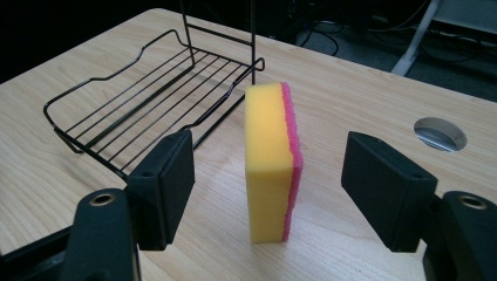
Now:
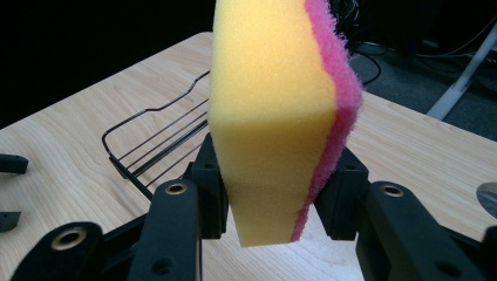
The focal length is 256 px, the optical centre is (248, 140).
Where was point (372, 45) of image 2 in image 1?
[328, 23]
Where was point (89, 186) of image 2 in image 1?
[37, 166]
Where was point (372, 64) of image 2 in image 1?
[330, 42]
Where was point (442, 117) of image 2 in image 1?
hidden
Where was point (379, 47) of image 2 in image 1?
[335, 25]
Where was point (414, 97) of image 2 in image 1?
hidden
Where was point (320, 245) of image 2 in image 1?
hidden
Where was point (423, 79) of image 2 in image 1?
[377, 52]
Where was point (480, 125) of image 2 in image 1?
hidden
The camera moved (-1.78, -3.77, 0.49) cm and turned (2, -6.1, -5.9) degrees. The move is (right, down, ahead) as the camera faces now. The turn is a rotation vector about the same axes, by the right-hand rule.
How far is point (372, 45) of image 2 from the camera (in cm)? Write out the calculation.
In image 1: (328, 23)
Lens distortion: small
Without the rotation = (328, 23) rotated by (-2, 6.1, 5.9) degrees = (369, 39)
Disparity in y = 39 − 45 = -6 px, too small to triangulate
Depth ≈ 173.5 cm
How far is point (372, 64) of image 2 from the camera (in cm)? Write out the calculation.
In image 1: (330, 42)
Lens distortion: small
Without the rotation = (330, 42) rotated by (-2, 6.1, 5.9) degrees = (370, 59)
Disparity in y = 59 − 64 = -5 px, too small to triangulate
Depth ≈ 158.3 cm
